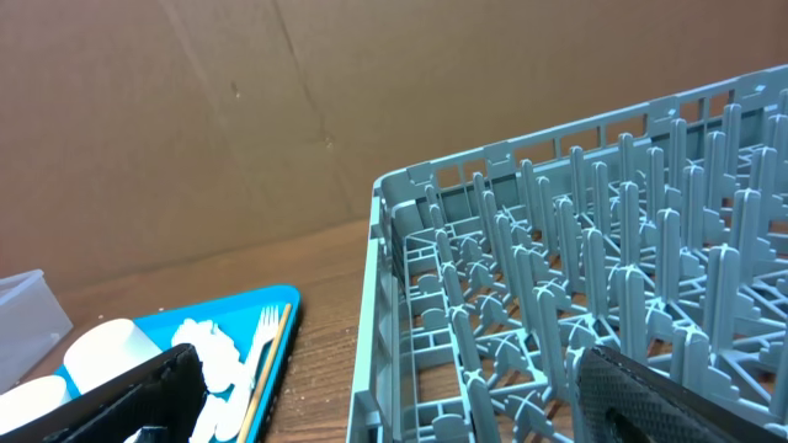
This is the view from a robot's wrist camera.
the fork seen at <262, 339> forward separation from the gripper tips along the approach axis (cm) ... 25.7
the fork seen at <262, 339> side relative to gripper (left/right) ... left
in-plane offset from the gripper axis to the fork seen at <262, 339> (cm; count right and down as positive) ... (-13.6, 21.7)
